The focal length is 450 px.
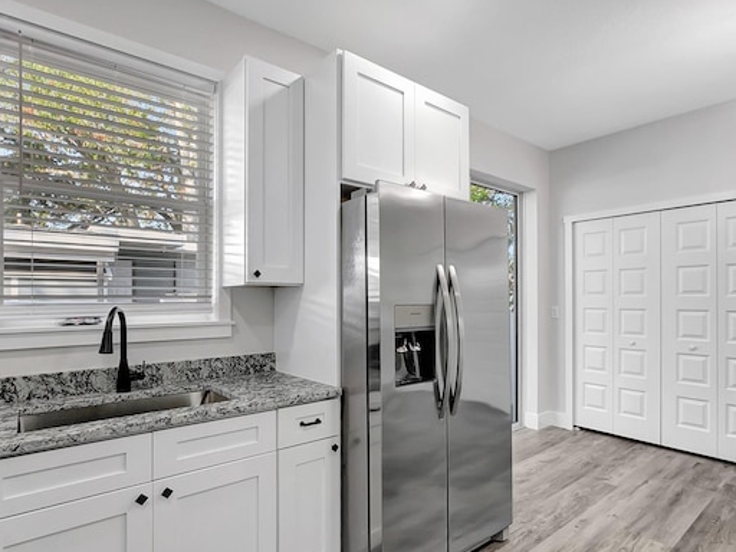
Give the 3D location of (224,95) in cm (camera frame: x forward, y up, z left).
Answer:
(236, 94, 74)

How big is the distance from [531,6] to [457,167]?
2.90 feet

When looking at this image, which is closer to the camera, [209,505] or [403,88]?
[209,505]

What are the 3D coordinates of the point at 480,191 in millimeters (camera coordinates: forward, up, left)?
(4406, 809, -1085)

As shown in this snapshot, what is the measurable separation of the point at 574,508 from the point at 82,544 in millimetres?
2665

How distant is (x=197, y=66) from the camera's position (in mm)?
2309

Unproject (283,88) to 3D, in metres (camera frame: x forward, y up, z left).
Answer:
(2.25, 0.92, 0.42)

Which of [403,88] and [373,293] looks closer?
[373,293]

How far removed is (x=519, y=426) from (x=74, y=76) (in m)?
4.46

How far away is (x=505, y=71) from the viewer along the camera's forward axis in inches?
123

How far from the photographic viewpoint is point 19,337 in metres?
1.79

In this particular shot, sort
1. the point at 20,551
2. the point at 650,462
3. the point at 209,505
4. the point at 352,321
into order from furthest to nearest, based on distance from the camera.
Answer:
the point at 650,462, the point at 352,321, the point at 209,505, the point at 20,551

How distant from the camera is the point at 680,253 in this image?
379cm

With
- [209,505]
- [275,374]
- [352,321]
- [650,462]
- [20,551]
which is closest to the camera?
[20,551]

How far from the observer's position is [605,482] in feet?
10.5

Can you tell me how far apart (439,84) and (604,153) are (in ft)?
6.52

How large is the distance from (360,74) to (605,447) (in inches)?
145

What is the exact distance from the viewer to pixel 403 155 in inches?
91.4

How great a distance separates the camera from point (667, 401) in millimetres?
3861

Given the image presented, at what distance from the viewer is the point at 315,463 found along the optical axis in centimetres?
196

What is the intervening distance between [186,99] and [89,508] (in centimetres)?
189

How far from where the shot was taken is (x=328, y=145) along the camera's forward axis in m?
2.12
